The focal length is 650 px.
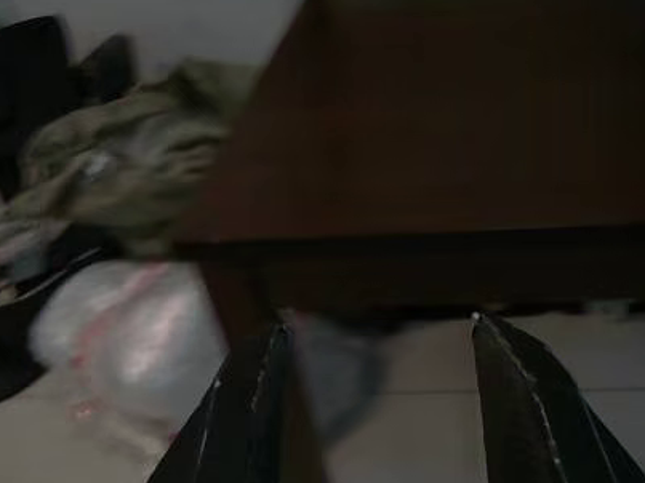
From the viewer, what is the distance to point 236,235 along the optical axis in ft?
1.446

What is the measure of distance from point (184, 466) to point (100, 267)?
121.0 centimetres

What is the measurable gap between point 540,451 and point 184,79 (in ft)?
4.273

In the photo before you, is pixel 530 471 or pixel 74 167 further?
pixel 74 167

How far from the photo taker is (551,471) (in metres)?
0.075

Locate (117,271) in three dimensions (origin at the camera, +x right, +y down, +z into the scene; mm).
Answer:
(-372, 55, 1199)

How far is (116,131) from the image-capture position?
130.9cm

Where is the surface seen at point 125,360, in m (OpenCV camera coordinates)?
(-0.303, 0.185, 1.014)

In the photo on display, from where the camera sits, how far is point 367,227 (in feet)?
1.371

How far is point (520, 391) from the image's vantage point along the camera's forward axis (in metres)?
0.088

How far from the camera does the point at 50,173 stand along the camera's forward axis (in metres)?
1.278

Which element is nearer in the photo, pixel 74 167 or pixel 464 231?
pixel 464 231

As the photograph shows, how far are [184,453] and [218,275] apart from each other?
1.244ft

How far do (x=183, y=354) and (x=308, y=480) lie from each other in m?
0.455

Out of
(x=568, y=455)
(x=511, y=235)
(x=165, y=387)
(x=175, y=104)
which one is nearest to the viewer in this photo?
(x=568, y=455)

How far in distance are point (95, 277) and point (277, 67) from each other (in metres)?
0.653

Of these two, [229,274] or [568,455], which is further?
[229,274]

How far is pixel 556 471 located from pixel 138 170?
1.119 metres

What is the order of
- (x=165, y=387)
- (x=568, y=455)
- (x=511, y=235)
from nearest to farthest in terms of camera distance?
1. (x=568, y=455)
2. (x=511, y=235)
3. (x=165, y=387)

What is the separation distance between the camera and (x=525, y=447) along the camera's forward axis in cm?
8.3

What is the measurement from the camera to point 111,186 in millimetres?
1133

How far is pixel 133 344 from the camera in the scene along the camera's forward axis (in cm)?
102.2

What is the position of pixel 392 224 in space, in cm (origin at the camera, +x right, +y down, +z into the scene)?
(4.5, -1.0, 41.5)
